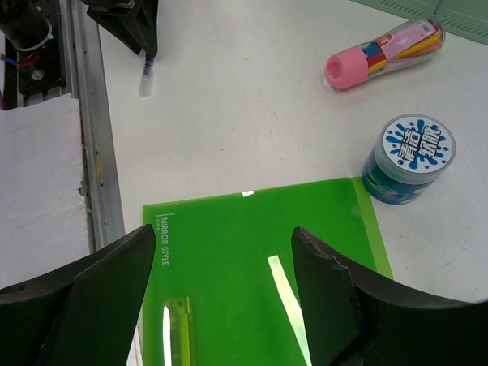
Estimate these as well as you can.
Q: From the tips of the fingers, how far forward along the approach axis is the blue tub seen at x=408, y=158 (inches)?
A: The blue tub seen at x=408, y=158 lies ahead of the gripper tips, along the gripper axis, by 4.8 in.
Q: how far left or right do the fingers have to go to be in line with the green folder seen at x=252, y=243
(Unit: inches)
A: Relative to the jaws, the side-to-side position of the green folder seen at x=252, y=243 is 0.9 in right.
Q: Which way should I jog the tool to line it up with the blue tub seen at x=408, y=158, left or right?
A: With respect to the fingers, the blue tub seen at x=408, y=158 is located on the right.
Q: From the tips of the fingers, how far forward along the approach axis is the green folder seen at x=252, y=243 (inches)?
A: The forward offset of the green folder seen at x=252, y=243 from the gripper's fingertips along the gripper's pointing direction is 3.7 in.
